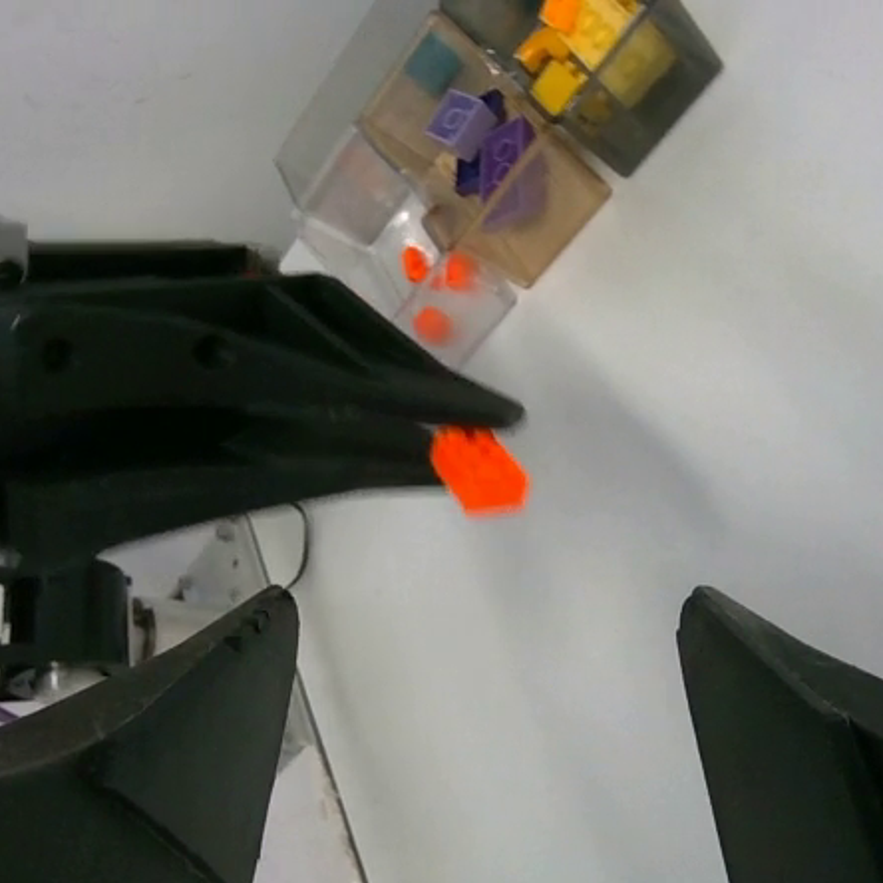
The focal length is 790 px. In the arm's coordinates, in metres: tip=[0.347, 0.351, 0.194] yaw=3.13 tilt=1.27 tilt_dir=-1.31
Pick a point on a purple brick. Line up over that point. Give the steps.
Purple brick: pixel (460, 124)
Where the gripper would land: (844, 675)
Error right in the picture ≈ -0.162 m
Error up in the picture ≈ 0.334 m
Picture right, in the arm's axes = (cos(yaw), sin(yaw)) = (cos(3.13), sin(3.13)) = (-1.000, 0.012)
Picture up, in the arm's axes = (-sin(yaw), cos(yaw)) = (-0.012, -1.000)
Move = error right * picture right + error up * picture up = -0.162 * (-1.000, 0.012) + 0.334 * (-0.012, -1.000) = (0.158, -0.336) m
Goal = tip + move = (0.347, 0.351) + (0.158, -0.336) = (0.505, 0.015) m
Length of the move = sqrt(0.158^2 + (-0.336)^2) = 0.371 m
Lined up already (within 0.02 m)? 0.371 >= 0.02, so no
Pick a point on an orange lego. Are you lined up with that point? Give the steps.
Orange lego: pixel (474, 466)
Where the gripper would land: (844, 675)
Error right in the picture ≈ -0.023 m
Error up in the picture ≈ 0.040 m
Picture right, in the arm's axes = (cos(yaw), sin(yaw)) = (cos(3.13), sin(3.13)) = (-1.000, 0.012)
Picture up, in the arm's axes = (-sin(yaw), cos(yaw)) = (-0.012, -1.000)
Move = error right * picture right + error up * picture up = -0.023 * (-1.000, 0.012) + 0.040 * (-0.012, -1.000) = (0.023, -0.040) m
Goal = tip + move = (0.347, 0.351) + (0.023, -0.040) = (0.370, 0.311) m
Length of the move = sqrt(0.023^2 + (-0.040)^2) = 0.046 m
Lined up (within 0.02 m)? 0.046 >= 0.02, so no
